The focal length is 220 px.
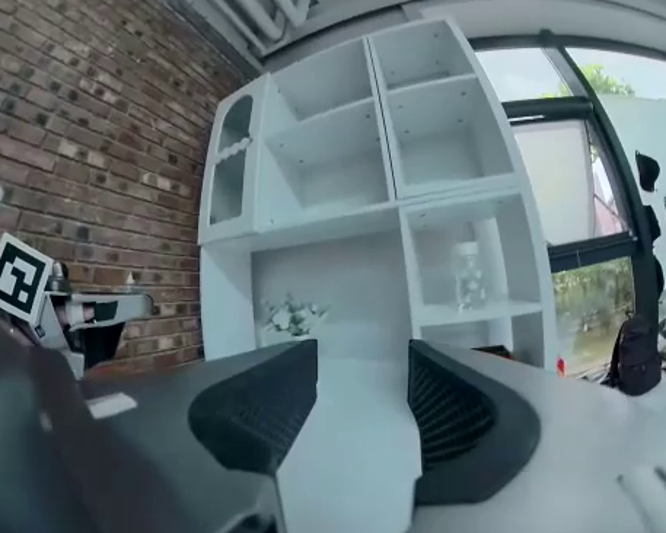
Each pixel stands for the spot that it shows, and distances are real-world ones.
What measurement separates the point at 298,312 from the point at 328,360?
257mm

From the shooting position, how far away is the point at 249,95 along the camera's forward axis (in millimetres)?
686

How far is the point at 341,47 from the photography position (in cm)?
54.0

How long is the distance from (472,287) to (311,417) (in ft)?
1.70

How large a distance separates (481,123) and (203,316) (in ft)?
3.54

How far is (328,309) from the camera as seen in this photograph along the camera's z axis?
2.850ft

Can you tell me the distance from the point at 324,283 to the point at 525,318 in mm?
680

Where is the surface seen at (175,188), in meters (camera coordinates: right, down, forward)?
(-0.644, -0.290, 0.772)

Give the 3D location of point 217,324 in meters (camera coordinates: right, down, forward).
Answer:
(-0.427, 0.219, 0.789)

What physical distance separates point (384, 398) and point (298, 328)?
0.32 m

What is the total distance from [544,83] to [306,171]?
1596 mm

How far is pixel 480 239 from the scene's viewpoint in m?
0.63

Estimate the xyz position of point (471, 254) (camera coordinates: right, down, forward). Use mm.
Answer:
(301, -21, 423)

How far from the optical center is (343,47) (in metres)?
0.54

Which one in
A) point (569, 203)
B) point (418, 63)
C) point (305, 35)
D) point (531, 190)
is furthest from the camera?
point (305, 35)

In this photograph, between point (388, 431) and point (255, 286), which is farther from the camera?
point (255, 286)

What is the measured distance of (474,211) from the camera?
18.31 inches

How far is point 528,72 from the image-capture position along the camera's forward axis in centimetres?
73.1

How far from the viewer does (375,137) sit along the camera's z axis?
65.4cm

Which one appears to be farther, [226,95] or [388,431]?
[226,95]

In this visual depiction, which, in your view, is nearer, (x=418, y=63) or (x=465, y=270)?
(x=465, y=270)

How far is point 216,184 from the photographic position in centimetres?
73.8

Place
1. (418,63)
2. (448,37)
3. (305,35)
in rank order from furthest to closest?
(305,35), (418,63), (448,37)
